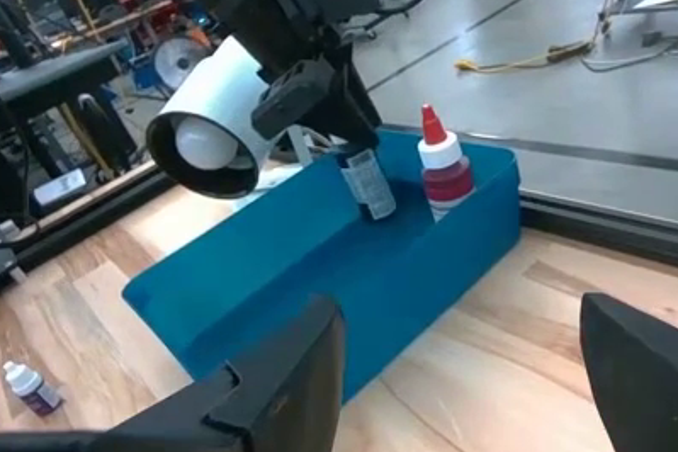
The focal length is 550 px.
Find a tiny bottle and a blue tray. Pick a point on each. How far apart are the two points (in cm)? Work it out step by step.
Tiny bottle: pixel (41, 396), depth ≈ 40.8 cm
Blue tray: pixel (294, 250), depth ≈ 48.1 cm
Gap across the image ≈ 20.4 cm
Depth gap = 48.1 - 40.8 = 7.3 cm
Total distance = √(gap across the image² + depth gap²) = √(20.4² + 7.3²) = 21.7 cm
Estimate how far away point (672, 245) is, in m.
0.35
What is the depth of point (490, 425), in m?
0.29
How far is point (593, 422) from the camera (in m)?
0.28
